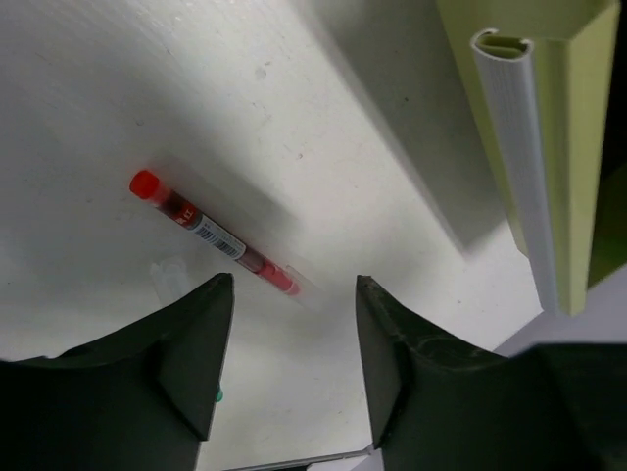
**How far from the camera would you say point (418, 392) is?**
62 mm

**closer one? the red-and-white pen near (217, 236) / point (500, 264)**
the red-and-white pen near (217, 236)

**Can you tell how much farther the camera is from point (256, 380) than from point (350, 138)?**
116 mm

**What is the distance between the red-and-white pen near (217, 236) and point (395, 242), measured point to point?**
126 mm

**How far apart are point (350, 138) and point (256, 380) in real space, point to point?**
197 mm

